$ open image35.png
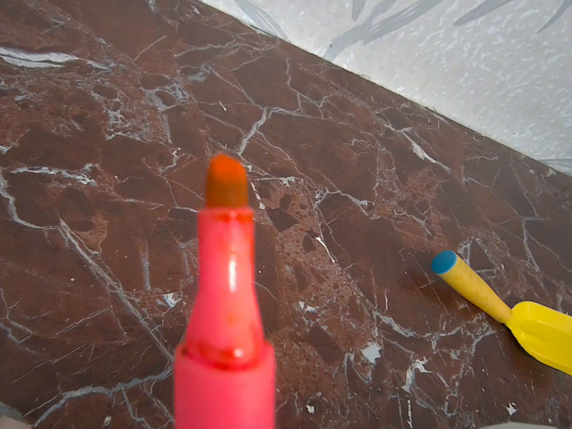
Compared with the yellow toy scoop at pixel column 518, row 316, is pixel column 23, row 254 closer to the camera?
Yes.

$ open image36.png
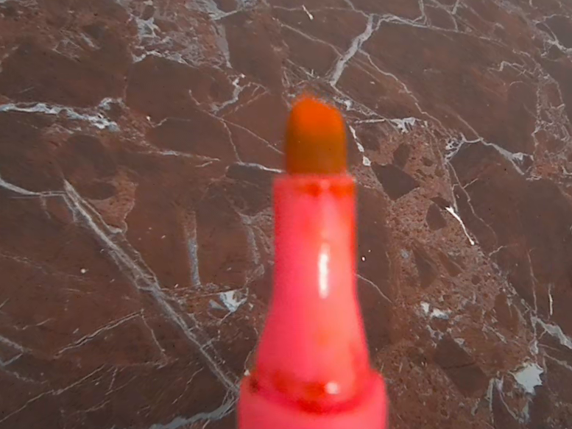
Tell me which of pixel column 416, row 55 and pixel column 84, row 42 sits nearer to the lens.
Pixel column 84, row 42.

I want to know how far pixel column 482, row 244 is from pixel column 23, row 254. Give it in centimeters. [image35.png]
48.6 cm.

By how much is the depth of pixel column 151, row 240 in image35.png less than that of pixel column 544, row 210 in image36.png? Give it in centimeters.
9.5 cm.

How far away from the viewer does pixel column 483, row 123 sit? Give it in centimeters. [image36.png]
35.6 cm.

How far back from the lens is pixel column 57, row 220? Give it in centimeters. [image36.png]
22.9 cm.

